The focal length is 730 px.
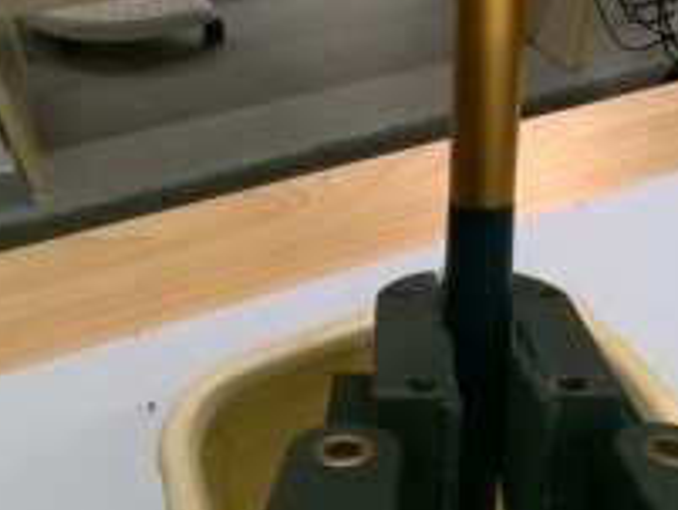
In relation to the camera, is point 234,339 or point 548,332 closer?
point 548,332

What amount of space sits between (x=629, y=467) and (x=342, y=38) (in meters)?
1.771

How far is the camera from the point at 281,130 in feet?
4.864

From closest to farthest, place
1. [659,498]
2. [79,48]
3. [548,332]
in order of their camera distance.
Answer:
[659,498] < [548,332] < [79,48]

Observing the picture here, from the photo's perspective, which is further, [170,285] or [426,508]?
[170,285]

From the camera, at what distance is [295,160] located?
139.7cm

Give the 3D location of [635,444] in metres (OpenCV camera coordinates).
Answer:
(0.029, 0.018, 0.068)

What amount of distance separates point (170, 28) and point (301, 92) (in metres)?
0.335

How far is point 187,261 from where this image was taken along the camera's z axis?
1.121ft

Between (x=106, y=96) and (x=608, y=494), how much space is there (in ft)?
5.448

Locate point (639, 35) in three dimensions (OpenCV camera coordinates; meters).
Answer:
(0.723, -0.527, 1.736)

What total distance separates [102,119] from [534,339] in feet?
5.128

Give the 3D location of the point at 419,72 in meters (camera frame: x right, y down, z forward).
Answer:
(0.181, -0.401, 1.632)

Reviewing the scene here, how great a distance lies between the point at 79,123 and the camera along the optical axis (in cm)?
153.0

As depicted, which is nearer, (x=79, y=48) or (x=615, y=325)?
(x=615, y=325)

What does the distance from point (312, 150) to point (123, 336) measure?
114.1cm

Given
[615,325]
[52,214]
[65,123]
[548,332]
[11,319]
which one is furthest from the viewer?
[65,123]

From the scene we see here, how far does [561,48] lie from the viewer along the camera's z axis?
1.649 meters

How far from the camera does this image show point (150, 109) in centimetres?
155.5

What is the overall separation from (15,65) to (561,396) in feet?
5.245

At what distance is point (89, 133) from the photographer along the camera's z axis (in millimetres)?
1501

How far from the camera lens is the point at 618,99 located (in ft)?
1.412

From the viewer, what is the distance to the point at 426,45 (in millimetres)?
1716
